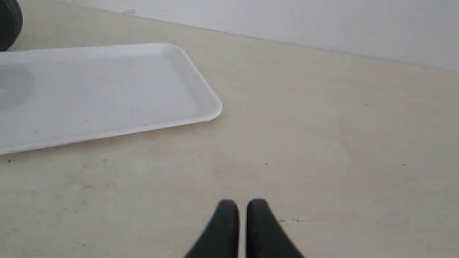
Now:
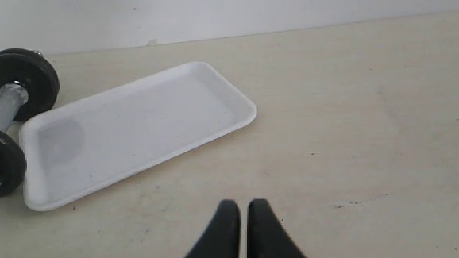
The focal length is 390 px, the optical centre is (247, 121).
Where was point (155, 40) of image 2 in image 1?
[133, 10]
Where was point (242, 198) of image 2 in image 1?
[191, 191]
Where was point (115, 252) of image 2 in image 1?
[45, 217]
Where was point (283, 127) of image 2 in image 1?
[244, 131]
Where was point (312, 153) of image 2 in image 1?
[266, 164]
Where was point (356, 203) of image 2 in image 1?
[298, 221]
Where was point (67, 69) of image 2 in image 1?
[31, 13]
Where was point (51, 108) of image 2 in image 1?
[6, 49]
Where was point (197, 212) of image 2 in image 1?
[141, 195]
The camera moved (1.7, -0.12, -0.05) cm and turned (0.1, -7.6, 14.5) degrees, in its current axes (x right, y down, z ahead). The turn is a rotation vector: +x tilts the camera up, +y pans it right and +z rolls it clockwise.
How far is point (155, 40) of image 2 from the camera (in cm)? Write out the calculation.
Match in image 1: (133, 10)
Lens distortion: small
Corrected for the turn = (133, 10) rotated by (-0.1, 7.6, -14.5) degrees = (164, 39)
Shift in x = 164 - 155 = 9 px, too small to triangulate
Estimated depth ≈ 65.9 cm
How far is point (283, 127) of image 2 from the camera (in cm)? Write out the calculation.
Match in image 1: (244, 131)
Lens distortion: small
Corrected for the turn = (244, 131) rotated by (-0.1, 7.6, -14.5) degrees = (298, 126)
Shift in x = 298 - 283 = 15 px
Pixels from centre = 298 - 247 = 51 px
Depth = (focal length * move right - pixels from centre * move ahead) / shift = (390 * 1.7 - 51 * (-0.05)) / 15 = (663 - (-2.55)) / 15 = 665.55 / 15 = 44.4 cm
